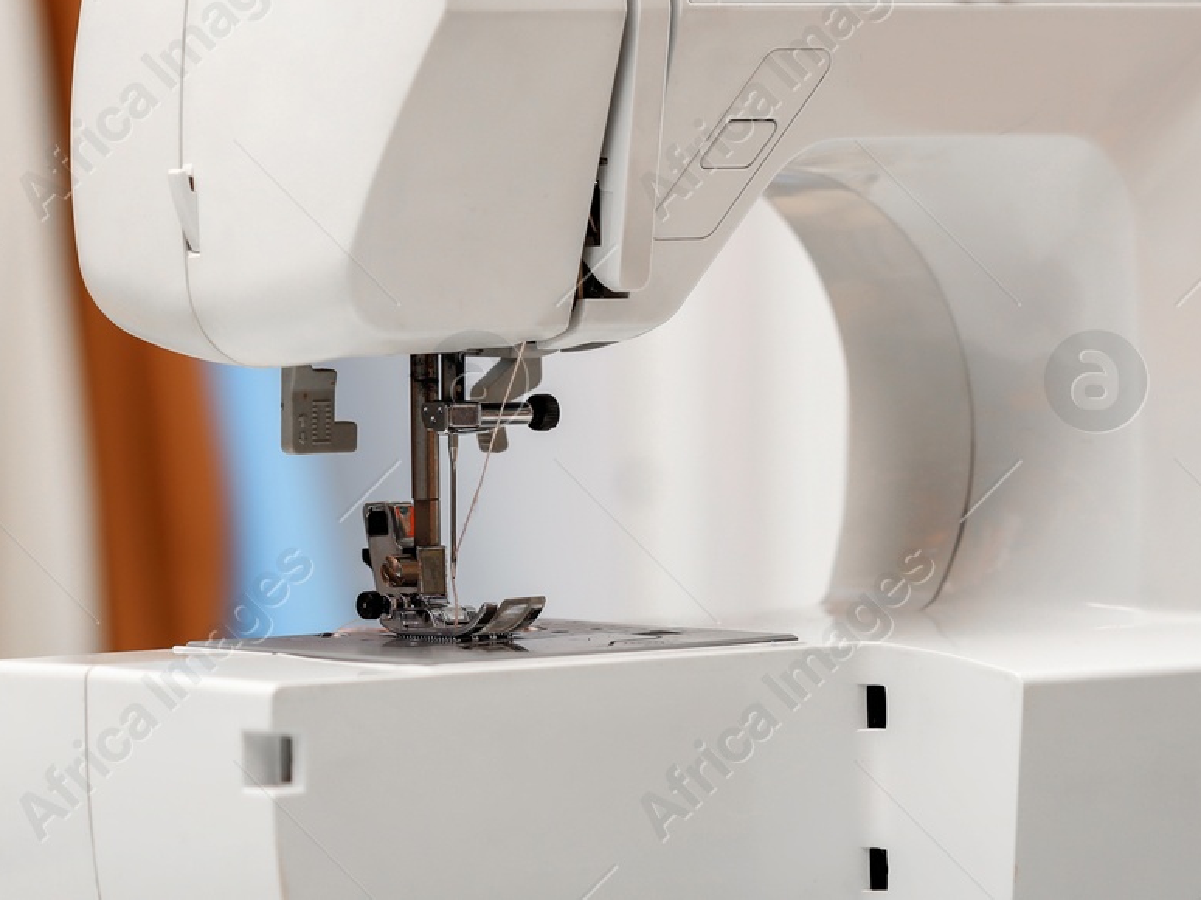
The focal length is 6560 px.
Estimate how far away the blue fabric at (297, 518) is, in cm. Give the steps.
Edge pixels: (269, 369), (292, 634)
Actual size ≈ 7.5 cm
Apparent size = √((292 − 269)² + (634 − 369)²) = 266 px
Depth = focal length × actual size ÷ apparent size = 6560 × 7.5 ÷ 266 = 185.0 cm
